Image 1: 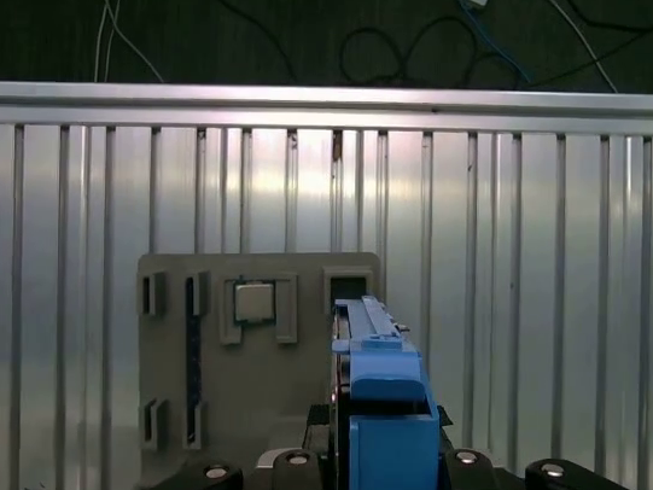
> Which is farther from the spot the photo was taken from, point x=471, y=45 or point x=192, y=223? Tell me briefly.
Farther: point x=471, y=45
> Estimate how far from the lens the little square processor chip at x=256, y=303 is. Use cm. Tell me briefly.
It's about 40.7cm away.
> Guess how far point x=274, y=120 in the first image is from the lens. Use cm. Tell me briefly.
Maybe 42.4cm.
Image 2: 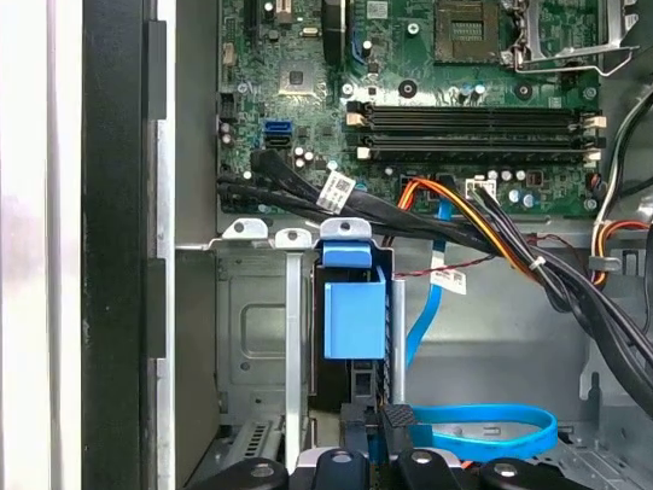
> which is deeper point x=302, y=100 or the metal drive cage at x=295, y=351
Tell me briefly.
Point x=302, y=100 lies farther out.
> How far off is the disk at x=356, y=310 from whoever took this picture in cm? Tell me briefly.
16.2cm.
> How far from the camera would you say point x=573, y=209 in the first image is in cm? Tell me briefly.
42.0cm, roughly.
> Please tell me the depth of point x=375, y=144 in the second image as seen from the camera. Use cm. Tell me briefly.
Its depth is about 29.3cm.
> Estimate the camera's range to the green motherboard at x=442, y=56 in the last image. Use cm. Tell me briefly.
I'd say 30.2cm.
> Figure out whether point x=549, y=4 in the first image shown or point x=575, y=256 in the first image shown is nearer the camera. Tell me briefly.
Point x=575, y=256 in the first image shown.
